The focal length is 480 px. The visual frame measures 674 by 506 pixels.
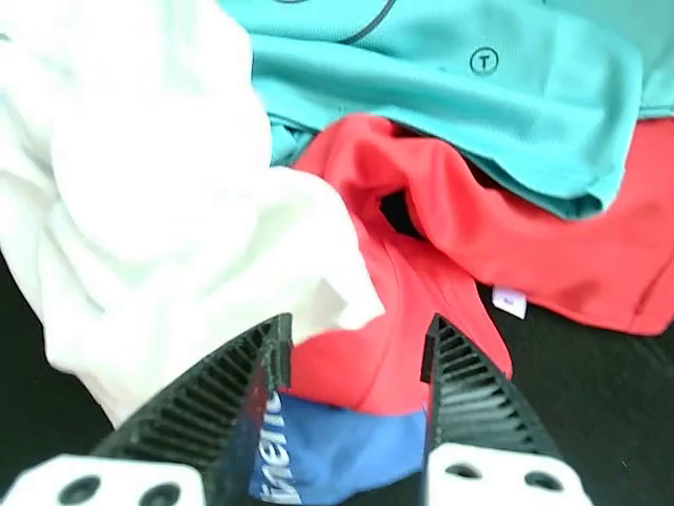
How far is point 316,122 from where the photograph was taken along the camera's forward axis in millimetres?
263

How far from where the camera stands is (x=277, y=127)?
0.266 metres

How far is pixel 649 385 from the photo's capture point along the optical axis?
0.751 feet

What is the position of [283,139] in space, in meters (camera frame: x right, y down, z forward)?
(-0.023, -0.059, 0.264)

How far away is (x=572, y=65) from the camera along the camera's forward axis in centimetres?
23.9

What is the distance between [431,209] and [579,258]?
0.074m

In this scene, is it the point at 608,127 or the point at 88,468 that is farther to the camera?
the point at 608,127

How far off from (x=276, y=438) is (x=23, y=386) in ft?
0.497

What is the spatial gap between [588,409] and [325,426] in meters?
0.131

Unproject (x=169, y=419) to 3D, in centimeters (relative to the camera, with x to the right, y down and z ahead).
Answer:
(-2.9, 3.2, 8.8)

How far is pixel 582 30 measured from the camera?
23.7 cm

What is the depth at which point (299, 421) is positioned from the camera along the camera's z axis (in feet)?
0.630

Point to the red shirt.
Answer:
(548,254)

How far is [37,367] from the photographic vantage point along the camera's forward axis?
250 millimetres

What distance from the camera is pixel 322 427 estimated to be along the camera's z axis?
0.636ft

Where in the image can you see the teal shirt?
(474, 95)

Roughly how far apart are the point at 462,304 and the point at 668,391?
0.356 feet
